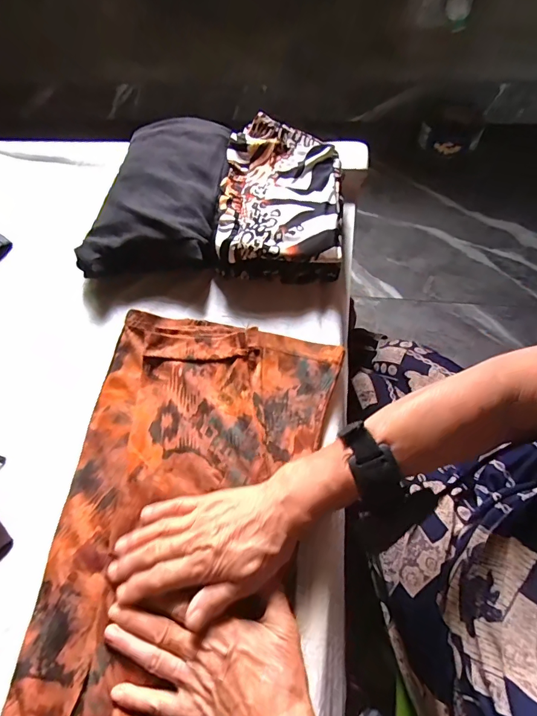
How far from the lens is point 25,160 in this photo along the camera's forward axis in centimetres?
69.7

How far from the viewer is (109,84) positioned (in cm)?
185.2

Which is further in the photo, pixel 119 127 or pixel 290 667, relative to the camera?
pixel 119 127

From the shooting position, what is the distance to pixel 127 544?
0.374m

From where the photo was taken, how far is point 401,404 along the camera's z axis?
0.365 meters

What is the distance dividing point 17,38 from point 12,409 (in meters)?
1.848

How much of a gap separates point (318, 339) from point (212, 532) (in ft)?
0.800

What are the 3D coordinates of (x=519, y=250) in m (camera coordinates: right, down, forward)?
(0.776, -0.334, 1.292)

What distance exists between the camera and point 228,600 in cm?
33.0

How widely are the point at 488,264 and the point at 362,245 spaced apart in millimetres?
385

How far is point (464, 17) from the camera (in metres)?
1.673

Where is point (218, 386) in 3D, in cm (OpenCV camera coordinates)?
(-5.3, 3.0, 45.1)

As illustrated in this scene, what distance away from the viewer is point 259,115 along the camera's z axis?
23.11 inches

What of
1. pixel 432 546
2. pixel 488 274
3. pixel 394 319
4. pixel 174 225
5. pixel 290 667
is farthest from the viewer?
pixel 488 274

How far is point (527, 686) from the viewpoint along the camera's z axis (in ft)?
0.944

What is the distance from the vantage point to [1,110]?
176.9cm

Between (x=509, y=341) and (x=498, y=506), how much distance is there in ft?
2.501

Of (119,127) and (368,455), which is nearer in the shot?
(368,455)

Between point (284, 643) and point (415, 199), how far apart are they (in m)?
1.498

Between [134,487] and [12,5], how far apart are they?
6.440ft

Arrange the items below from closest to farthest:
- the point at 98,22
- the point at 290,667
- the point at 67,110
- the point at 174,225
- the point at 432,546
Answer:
the point at 290,667 < the point at 432,546 < the point at 174,225 < the point at 98,22 < the point at 67,110

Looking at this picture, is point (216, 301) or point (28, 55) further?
point (28, 55)

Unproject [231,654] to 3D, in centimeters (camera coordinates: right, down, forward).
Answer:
(-2.8, 21.8, 31.6)
